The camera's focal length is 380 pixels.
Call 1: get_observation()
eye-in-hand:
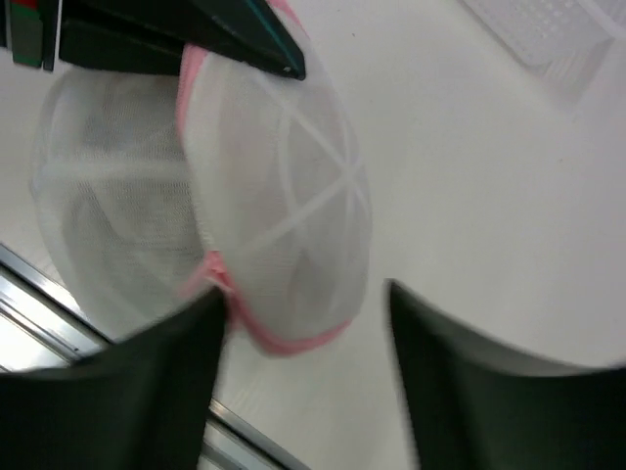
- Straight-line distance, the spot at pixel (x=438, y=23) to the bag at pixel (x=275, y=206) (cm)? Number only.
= 38.6
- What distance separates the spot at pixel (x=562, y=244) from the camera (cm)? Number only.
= 40.3
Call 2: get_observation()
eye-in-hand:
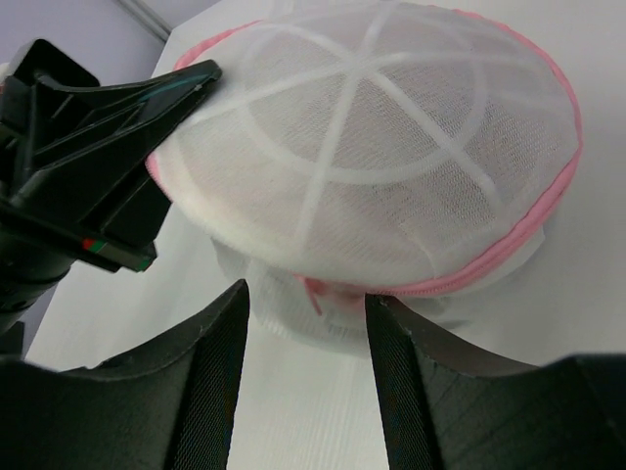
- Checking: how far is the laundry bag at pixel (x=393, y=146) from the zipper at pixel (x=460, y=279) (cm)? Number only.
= 4.7
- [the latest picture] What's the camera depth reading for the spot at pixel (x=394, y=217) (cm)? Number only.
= 12.0
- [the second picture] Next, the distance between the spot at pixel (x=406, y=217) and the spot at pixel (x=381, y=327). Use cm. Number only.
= 3.5
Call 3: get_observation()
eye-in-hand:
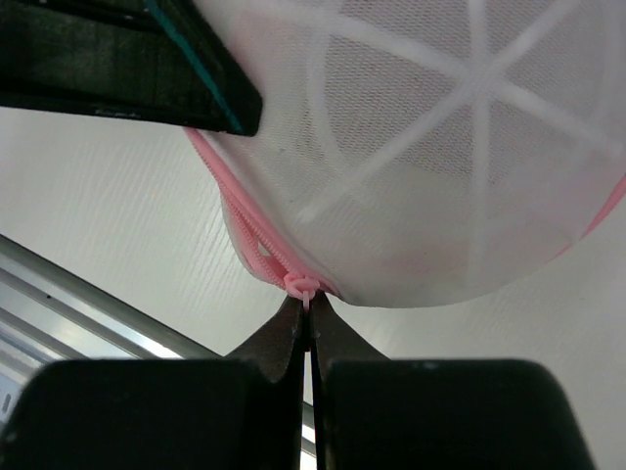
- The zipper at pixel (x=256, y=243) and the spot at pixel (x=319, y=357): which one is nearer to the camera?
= spot at pixel (x=319, y=357)
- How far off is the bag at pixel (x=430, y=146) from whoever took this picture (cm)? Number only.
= 10.6
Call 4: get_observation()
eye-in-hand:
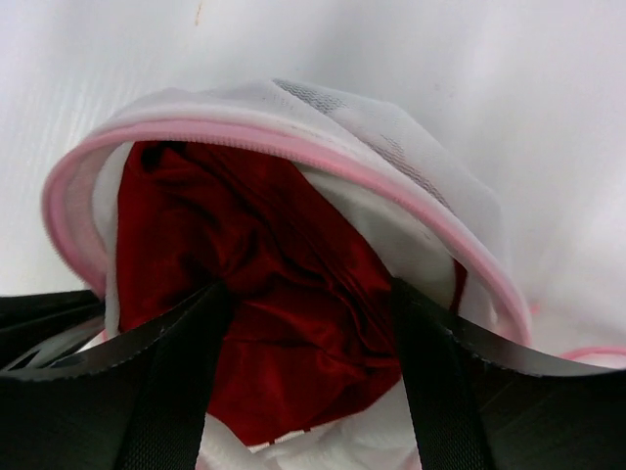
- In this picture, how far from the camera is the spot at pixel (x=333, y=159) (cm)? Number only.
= 9.1
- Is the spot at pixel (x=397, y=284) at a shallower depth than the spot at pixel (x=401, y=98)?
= Yes
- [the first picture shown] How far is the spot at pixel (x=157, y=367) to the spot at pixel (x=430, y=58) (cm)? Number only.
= 42.3
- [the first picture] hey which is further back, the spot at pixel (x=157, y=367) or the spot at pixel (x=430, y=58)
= spot at pixel (x=430, y=58)
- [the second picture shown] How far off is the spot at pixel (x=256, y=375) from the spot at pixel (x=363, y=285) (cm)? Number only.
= 21.7
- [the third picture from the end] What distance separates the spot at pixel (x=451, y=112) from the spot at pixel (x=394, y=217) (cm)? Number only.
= 4.1
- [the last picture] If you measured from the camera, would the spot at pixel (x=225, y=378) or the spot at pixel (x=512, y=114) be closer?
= spot at pixel (x=225, y=378)
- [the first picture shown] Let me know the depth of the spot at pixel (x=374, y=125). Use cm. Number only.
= 36.4
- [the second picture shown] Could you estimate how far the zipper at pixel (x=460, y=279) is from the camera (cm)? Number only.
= 12.0
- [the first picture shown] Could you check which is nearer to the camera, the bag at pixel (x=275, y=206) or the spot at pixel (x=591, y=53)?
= bag at pixel (x=275, y=206)
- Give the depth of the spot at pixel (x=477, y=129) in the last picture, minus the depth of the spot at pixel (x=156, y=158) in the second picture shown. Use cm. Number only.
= 4.1
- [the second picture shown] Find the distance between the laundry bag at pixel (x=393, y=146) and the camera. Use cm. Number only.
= 12.3
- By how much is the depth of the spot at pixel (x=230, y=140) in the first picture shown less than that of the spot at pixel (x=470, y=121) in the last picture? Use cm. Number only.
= 4.3
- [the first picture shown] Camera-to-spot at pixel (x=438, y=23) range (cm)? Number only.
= 42.2
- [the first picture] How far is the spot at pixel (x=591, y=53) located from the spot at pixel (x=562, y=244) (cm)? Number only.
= 28.6
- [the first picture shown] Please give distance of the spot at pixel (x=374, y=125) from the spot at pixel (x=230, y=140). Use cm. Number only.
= 25.5
